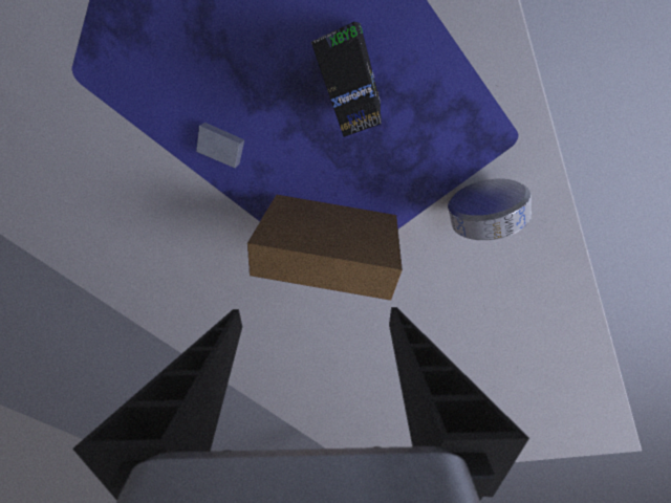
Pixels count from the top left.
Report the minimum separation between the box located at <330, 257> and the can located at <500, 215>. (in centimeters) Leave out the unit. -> 6.4
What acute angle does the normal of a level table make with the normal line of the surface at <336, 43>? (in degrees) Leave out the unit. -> 0
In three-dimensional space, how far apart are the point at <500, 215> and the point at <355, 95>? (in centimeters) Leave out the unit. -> 19.1
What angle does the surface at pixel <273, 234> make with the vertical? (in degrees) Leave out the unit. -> 0
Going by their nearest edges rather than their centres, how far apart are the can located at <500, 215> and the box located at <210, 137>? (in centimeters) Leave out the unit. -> 26.5
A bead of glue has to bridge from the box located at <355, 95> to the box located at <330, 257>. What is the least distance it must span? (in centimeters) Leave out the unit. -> 12.2
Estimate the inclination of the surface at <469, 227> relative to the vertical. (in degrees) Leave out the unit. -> 49
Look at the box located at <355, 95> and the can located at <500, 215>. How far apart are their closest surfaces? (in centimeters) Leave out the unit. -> 13.9
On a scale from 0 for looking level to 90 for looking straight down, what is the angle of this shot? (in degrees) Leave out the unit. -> 52
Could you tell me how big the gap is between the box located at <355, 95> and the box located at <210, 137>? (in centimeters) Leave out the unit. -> 13.8
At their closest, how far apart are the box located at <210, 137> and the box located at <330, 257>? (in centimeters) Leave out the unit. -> 6.2
